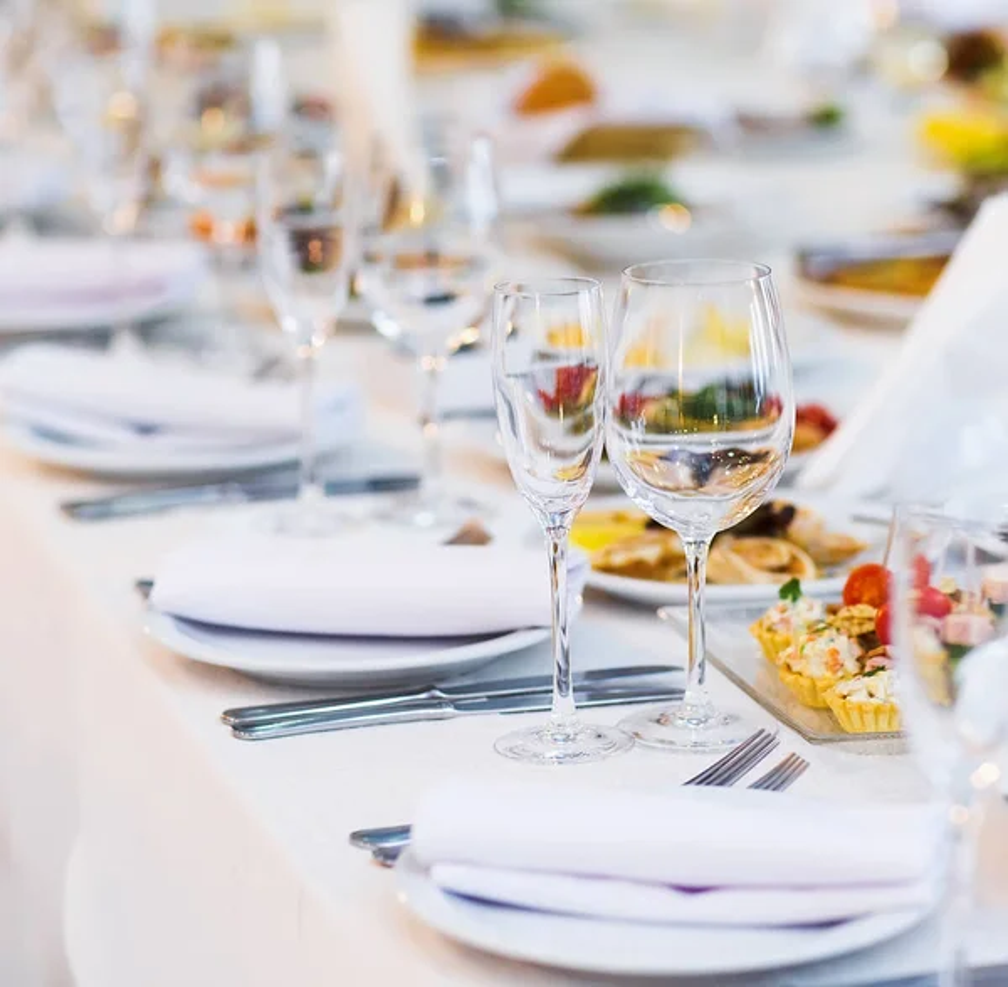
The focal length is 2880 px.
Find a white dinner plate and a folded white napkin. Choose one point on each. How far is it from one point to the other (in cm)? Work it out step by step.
White dinner plate: pixel (634, 937), depth ~ 111.0 cm
Folded white napkin: pixel (676, 851), depth ~ 112.4 cm
Difference in the image plane ~ 3.6 cm
Depth difference = 112.4 - 111.0 = 1.4 cm
Straight-line distance = sqrt(difference in the image plane**2 + depth difference**2) = sqrt(3.6**2 + 1.4**2) = 3.9 cm
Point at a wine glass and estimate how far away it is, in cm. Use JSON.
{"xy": [555, 467], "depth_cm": 127.9}
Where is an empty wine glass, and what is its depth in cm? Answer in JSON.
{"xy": [698, 435], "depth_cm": 125.8}
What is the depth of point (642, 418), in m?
1.259
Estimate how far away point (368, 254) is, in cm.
175.0
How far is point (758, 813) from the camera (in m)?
1.134
